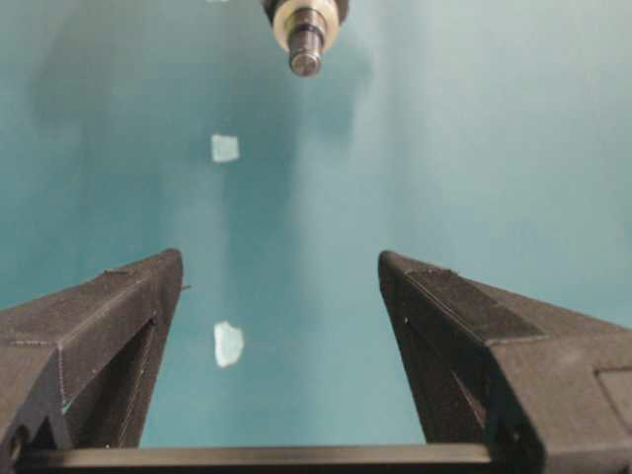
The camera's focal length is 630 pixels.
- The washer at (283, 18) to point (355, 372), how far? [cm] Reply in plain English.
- Just about 14.8cm.
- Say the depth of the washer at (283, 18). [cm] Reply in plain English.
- 23.8cm.
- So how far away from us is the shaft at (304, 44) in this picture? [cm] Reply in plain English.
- Close to 22.4cm.
